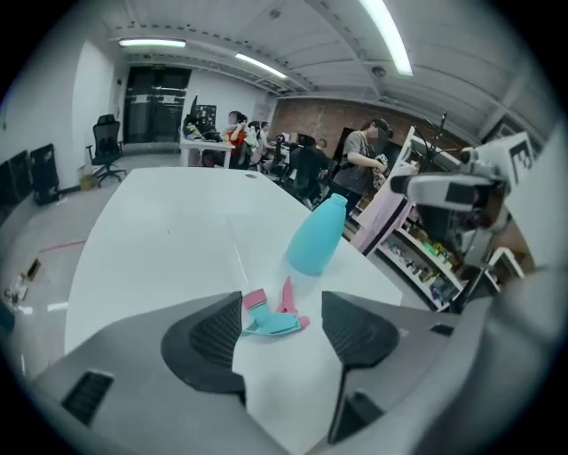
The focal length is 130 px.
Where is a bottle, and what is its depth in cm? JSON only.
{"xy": [314, 242], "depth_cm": 20.7}
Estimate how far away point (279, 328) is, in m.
0.14
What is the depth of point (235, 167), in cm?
200.6
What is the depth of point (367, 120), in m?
2.19
